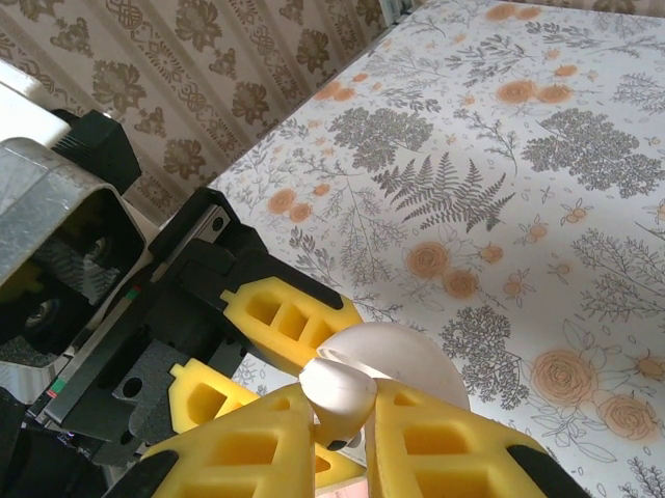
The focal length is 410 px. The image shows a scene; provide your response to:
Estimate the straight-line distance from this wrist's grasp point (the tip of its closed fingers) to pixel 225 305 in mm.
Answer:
55

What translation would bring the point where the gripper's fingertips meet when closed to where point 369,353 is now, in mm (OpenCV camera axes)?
(8, -7, 16)

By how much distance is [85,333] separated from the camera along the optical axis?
132 mm

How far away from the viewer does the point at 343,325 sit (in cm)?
13.3

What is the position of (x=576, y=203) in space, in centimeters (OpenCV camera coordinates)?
(21.3, -4.0, 35.6)

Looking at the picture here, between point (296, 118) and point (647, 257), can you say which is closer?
point (647, 257)

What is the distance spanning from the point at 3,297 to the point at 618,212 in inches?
15.72

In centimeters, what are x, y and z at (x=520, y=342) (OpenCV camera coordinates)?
(14.1, 7.2, 30.9)

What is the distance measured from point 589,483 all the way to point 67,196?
12.22 inches

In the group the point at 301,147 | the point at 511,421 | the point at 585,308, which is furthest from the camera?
the point at 301,147

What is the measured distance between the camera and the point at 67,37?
49.1cm

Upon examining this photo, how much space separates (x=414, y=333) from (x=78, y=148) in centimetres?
9.9

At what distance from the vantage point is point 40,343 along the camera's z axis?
9.7 centimetres

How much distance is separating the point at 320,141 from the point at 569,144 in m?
0.302

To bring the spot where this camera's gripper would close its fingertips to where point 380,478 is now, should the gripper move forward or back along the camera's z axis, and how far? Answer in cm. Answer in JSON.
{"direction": "back", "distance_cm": 3.3}

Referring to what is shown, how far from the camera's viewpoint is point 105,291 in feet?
0.363

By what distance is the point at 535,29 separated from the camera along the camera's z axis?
513 mm

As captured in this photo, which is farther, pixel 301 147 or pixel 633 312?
pixel 301 147

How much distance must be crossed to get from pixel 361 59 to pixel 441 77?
161mm

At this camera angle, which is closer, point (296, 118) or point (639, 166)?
point (639, 166)

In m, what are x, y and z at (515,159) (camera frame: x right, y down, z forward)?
(0.183, -0.091, 0.409)

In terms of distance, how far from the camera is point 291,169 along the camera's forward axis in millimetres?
548

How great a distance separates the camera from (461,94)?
0.497 metres

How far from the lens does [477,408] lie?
29.6 centimetres

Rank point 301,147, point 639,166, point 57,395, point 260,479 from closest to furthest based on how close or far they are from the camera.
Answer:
point 260,479 < point 57,395 < point 639,166 < point 301,147

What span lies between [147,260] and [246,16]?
22.73 inches

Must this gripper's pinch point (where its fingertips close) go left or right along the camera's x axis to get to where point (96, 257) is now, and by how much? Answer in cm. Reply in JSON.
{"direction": "left", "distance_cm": 6.0}
